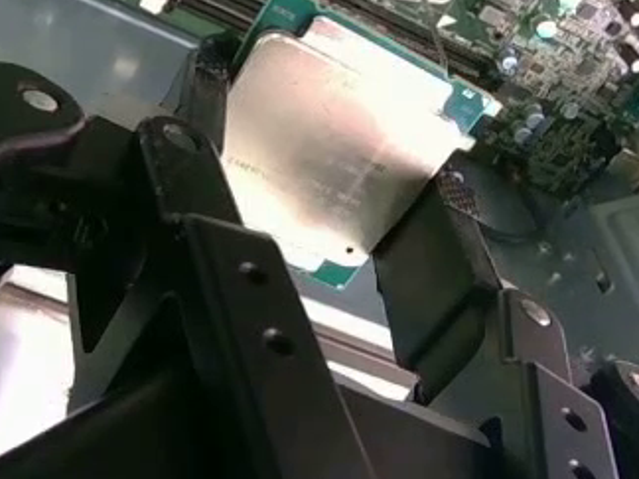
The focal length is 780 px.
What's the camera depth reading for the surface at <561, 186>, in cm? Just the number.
38.4
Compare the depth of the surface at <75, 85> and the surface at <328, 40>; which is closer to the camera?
surface at <328, 40>
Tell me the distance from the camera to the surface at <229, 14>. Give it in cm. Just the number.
32.0
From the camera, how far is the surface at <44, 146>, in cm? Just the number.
9.8
